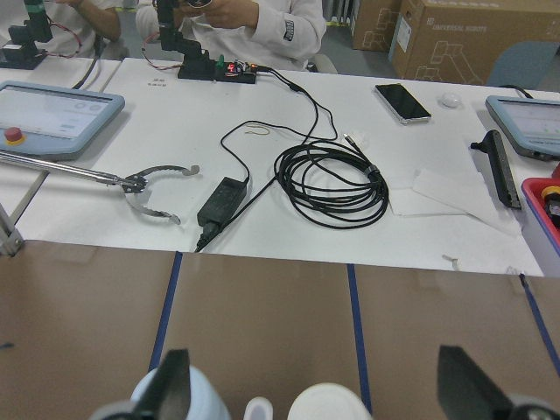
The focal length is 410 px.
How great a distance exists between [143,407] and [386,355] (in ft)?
1.379

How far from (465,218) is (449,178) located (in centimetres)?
10.6

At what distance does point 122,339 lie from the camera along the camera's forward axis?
0.472m

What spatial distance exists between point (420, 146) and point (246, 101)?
0.415 metres

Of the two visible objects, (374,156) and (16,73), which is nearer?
(374,156)

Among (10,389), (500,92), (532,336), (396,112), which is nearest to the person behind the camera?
(10,389)

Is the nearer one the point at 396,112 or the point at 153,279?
the point at 153,279

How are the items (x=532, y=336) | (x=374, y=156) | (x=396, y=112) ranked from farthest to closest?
(x=396, y=112)
(x=374, y=156)
(x=532, y=336)

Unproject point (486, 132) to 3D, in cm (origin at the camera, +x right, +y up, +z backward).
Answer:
(44.6, 16.9, -88.4)

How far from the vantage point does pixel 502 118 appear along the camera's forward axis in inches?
36.76

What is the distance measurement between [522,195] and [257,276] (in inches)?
22.15

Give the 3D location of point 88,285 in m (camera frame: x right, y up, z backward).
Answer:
(-0.245, -0.096, -0.516)

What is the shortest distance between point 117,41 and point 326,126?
90.9 cm

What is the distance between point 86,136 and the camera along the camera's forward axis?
2.580 feet

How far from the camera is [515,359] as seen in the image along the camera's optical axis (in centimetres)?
48.6

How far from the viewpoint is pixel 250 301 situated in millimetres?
516

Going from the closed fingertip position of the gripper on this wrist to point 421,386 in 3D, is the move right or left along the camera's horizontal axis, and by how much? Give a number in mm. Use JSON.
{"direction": "right", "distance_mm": 145}

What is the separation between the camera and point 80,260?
0.542 meters

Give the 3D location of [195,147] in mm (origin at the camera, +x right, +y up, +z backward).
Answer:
(-178, 129, -839)

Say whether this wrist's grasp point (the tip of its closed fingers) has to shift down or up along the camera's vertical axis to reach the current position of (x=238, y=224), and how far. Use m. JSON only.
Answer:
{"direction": "up", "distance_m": 0.033}

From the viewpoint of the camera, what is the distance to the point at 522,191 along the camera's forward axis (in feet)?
2.525

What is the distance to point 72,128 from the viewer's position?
80.6 cm

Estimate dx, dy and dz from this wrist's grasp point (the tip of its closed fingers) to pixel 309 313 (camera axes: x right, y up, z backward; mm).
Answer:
(23, -72, -350)

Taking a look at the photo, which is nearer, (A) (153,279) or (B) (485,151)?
(A) (153,279)

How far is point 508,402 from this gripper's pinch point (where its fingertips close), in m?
0.071

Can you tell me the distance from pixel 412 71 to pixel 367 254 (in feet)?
7.086

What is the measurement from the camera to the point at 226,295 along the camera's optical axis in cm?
52.0
